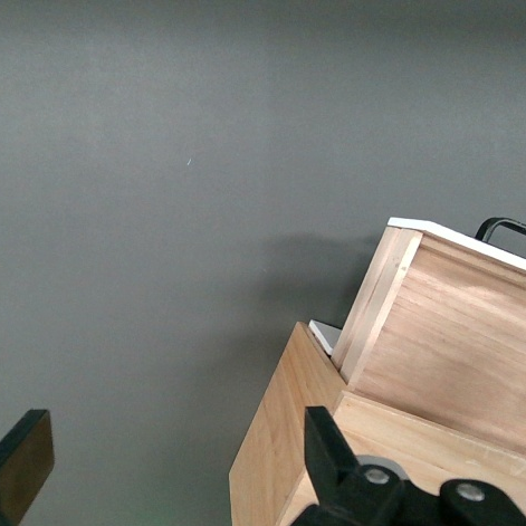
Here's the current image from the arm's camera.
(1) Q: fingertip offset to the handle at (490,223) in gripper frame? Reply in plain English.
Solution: 11 in to the right, 3 in up and 10 in forward from the fingertips.
